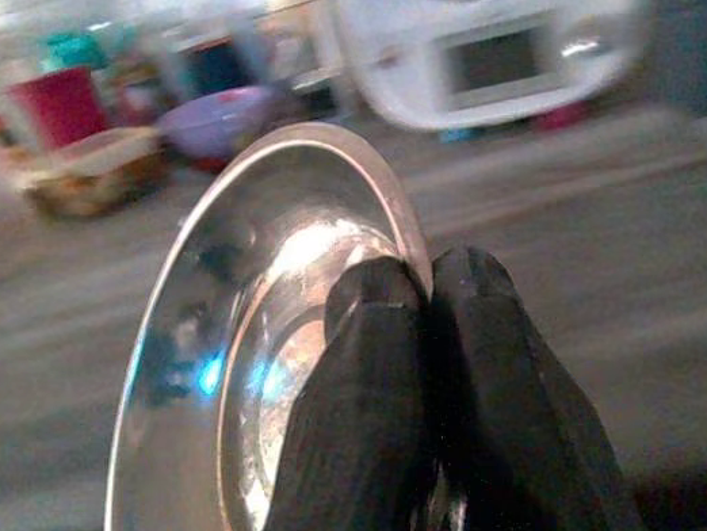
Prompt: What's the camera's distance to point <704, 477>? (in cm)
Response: 17.8

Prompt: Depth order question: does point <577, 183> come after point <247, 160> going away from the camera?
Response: Yes

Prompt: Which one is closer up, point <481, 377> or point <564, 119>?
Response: point <481, 377>

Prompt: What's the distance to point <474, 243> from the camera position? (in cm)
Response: 33.1

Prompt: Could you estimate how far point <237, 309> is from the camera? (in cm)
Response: 18.4

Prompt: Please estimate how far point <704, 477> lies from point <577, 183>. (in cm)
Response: 22.4

